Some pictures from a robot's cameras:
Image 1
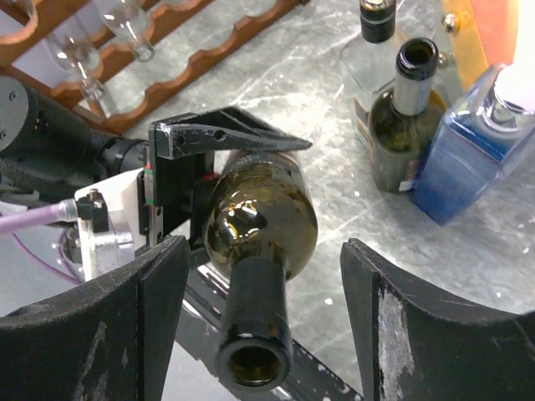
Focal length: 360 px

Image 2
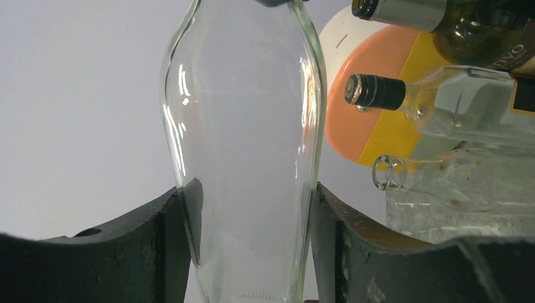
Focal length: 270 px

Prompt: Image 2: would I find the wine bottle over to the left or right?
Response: right

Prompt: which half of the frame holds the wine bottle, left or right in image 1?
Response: right

